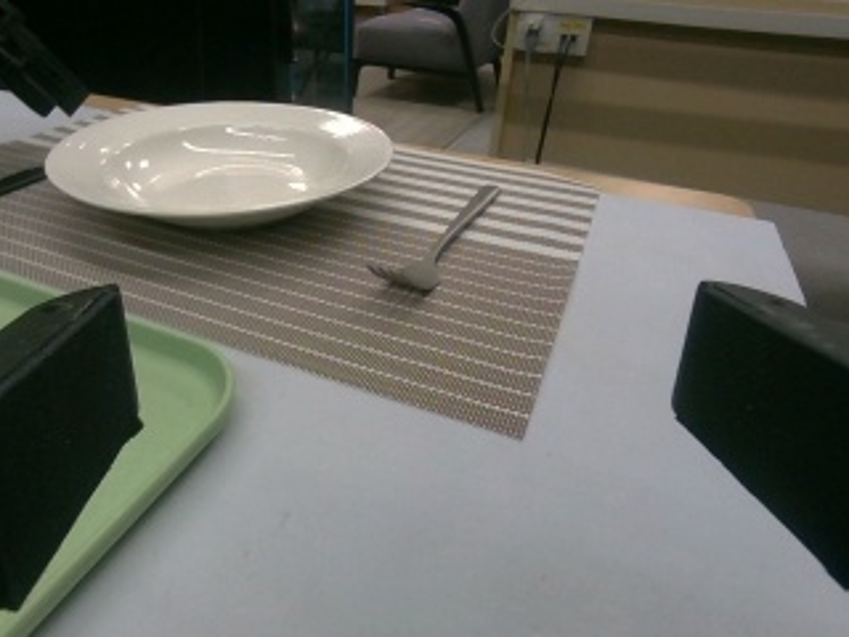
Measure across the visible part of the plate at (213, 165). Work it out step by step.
Real size ≈ 20.0 cm
Edges: (46, 164), (386, 164)
Apparent size = 386 - 46 = 340 px
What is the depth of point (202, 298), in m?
0.29
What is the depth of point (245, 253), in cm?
32.5
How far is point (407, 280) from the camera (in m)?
0.30
